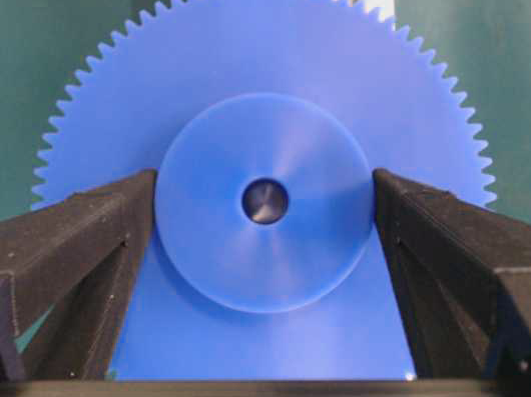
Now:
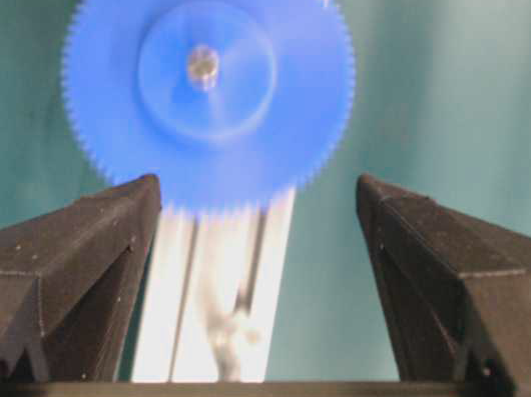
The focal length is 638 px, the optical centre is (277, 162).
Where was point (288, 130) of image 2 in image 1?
hidden
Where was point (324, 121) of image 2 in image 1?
hidden
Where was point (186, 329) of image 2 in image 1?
out of view
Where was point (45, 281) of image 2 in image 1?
on the gripper
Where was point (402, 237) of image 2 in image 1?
on the gripper
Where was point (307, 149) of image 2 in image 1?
hidden
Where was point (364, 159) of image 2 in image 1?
hidden
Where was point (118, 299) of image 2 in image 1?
on the gripper
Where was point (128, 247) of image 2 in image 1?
on the gripper
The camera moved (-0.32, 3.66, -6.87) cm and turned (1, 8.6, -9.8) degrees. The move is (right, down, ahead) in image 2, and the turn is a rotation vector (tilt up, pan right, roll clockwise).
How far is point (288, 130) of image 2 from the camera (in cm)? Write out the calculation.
Same point in image 1: hidden, so can't triangulate
Depth ≈ 26.5 cm
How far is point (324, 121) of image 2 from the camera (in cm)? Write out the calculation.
Same point in image 1: hidden, so can't triangulate
Depth ≈ 26.5 cm
